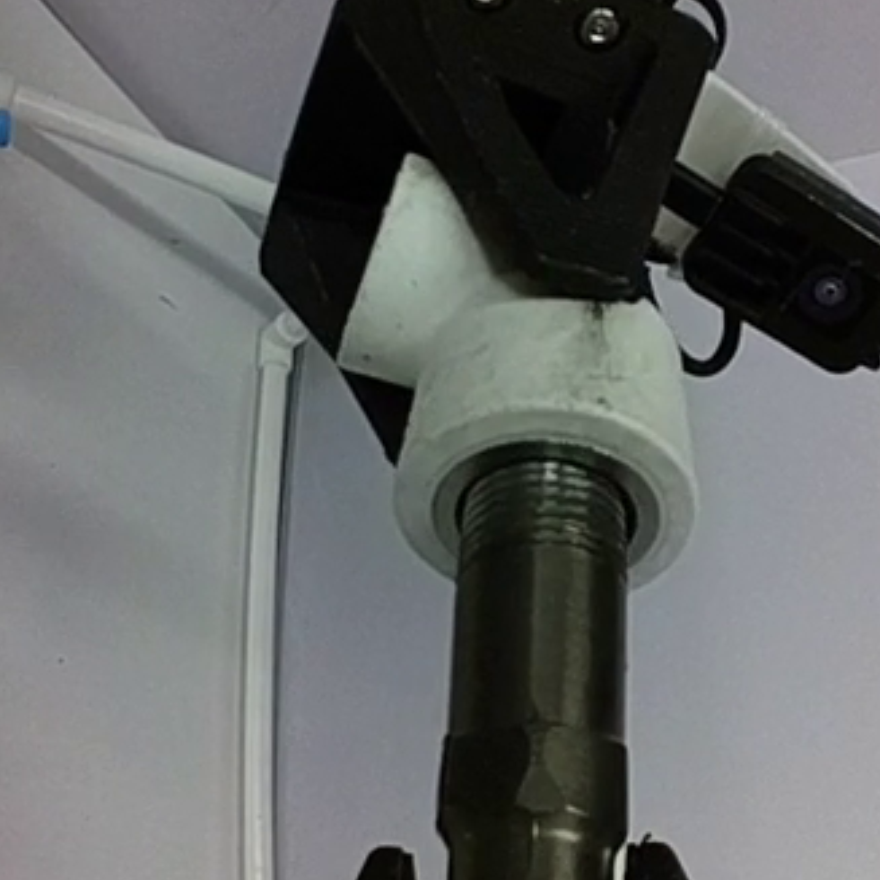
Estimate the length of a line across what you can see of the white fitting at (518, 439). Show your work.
True span ≈ 3.3 cm
Edge pixels: (408, 436), (691, 445)
Apparent span = √((691 − 408)² + (445 − 436)²) = 283 px
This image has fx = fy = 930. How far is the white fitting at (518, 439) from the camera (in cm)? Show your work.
Depth = focal length × true span / apparent span = 930 × 3.3 / 283 = 10.8 cm
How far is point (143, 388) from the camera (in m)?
0.703
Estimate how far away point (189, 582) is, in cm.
70.8
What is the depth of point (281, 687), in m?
0.817
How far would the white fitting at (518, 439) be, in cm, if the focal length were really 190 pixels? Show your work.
Depth = focal length × true span / apparent span = 190 × 3.3 / 283 = 2.2 cm
